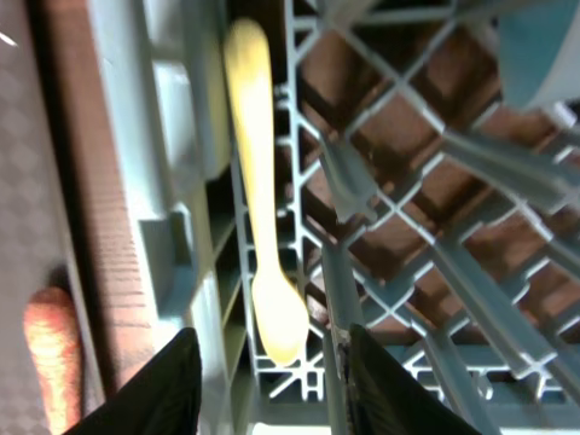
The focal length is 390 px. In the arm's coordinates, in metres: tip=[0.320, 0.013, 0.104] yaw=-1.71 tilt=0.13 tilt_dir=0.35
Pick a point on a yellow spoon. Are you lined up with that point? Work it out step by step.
Yellow spoon: pixel (280, 307)
Where the gripper would land: (277, 227)
Offset right in the image ≈ 0.002 m
Offset up in the image ≈ -0.044 m
Image right, in the arm's axes = (cos(yaw), sin(yaw)) = (cos(-1.71), sin(-1.71)) = (-0.139, -0.990)
Image up, in the arm's axes = (-sin(yaw), cos(yaw)) = (0.990, -0.139)
Move = offset right × image right + offset up × image up = 0.002 × (-0.139, -0.990) + (-0.044) × (0.990, -0.139) = (-0.044, 0.004) m
Goal = tip + move = (0.320, 0.013) + (-0.044, 0.004) = (0.276, 0.017) m
Distance to move = √((-0.044)² + 0.004²) = 0.044 m
Lined up (within 0.02 m)? 0.044 ≥ 0.02, so no
